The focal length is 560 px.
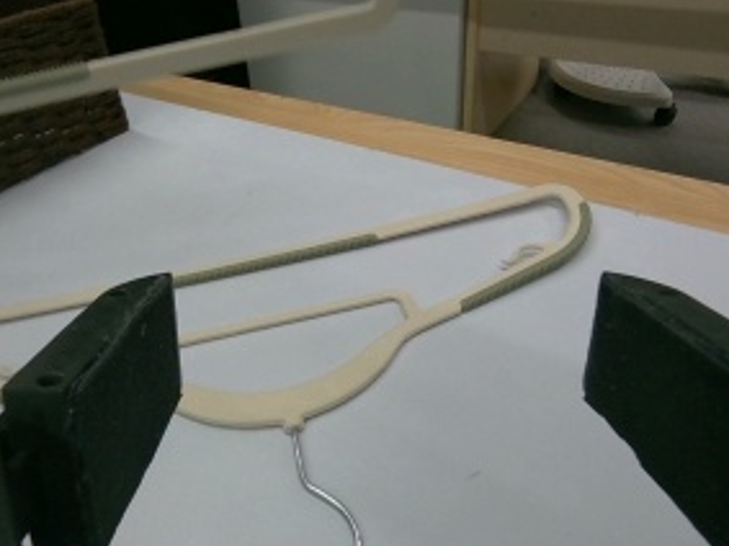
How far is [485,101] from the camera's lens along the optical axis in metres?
1.610

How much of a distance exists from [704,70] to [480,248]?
1165 mm

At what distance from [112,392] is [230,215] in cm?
33.2

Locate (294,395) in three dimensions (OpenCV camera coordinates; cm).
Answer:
(-3.3, 5.8, 26.5)

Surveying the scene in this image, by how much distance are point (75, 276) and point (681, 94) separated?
2015 millimetres

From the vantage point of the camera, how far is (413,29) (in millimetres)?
1468

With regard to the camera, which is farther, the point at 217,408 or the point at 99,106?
the point at 99,106

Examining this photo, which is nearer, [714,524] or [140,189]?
[714,524]

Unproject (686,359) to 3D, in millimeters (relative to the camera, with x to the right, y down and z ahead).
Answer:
(43, 12, 78)

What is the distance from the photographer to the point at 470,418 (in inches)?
9.92

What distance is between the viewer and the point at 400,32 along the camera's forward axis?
1.488 m

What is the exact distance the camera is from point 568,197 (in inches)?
14.23

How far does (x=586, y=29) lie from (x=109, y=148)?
1.179 meters

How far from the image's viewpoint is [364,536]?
0.703ft

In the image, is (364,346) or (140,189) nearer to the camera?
(364,346)

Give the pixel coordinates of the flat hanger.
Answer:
(302, 403)

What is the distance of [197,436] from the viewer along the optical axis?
25.2 centimetres

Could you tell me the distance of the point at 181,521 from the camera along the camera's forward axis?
0.221 meters
